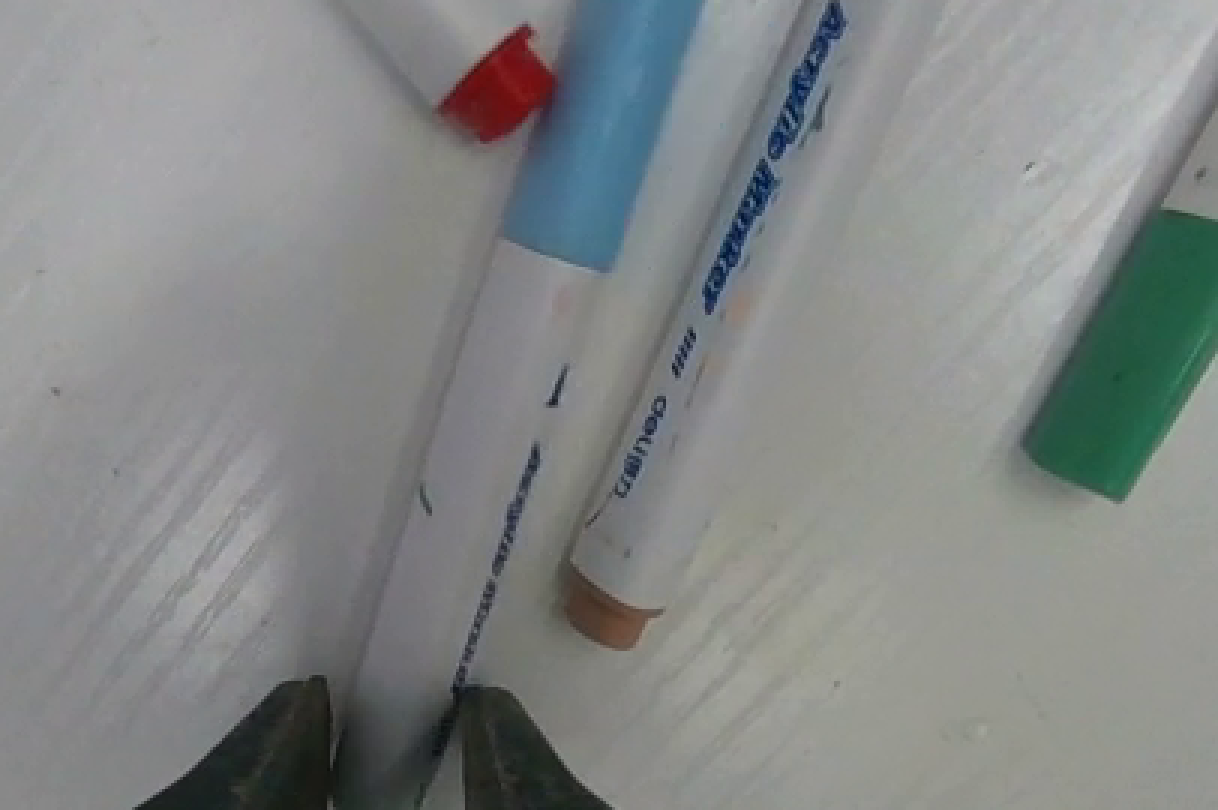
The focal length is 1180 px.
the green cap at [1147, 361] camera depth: 12.6 centimetres
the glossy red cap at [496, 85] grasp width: 1.0 centimetres
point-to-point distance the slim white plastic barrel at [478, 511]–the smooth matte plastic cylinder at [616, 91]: 4.7 centimetres
